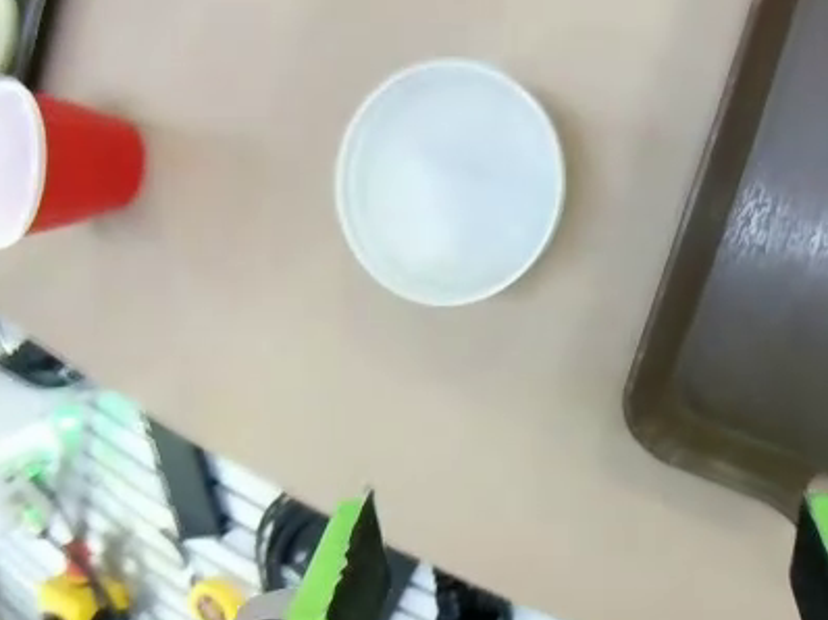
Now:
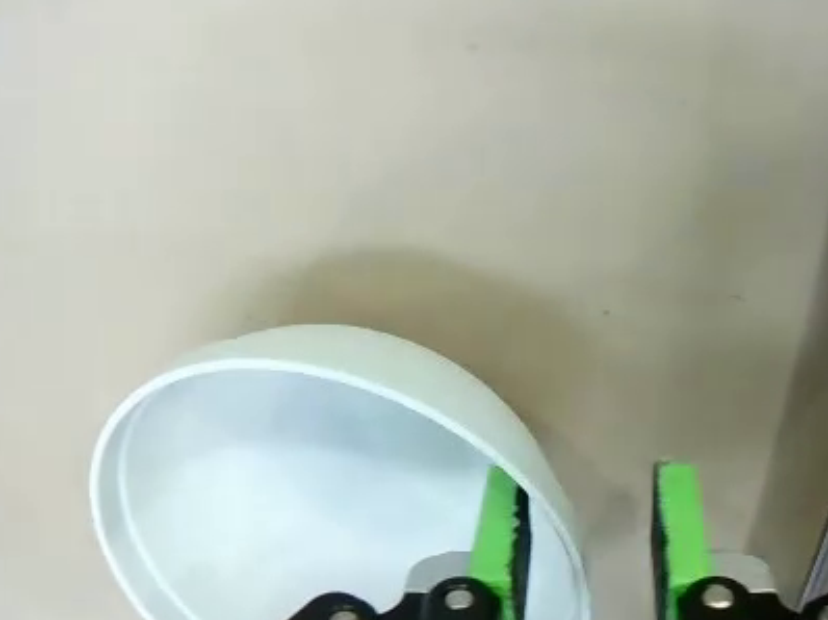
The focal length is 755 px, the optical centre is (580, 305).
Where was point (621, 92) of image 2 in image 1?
[631, 32]
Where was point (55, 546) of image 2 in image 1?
[253, 235]
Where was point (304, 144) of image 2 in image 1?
[499, 30]
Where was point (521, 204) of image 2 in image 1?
[580, 71]
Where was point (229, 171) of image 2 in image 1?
[462, 35]
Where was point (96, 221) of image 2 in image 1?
[387, 45]
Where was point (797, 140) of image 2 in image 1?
[701, 63]
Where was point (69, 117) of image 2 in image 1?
out of view
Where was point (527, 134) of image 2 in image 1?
[590, 42]
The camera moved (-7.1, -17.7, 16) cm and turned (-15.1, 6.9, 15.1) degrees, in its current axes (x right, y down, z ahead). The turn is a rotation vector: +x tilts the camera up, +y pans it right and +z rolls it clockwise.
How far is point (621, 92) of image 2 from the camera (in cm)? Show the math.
In image 1: (631, 32)
Lens distortion: too large to triangulate
Depth ≈ 14.9 cm
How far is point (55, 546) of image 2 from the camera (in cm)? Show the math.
In image 1: (253, 235)
Lens distortion: too large to triangulate
Depth ≈ 22.0 cm
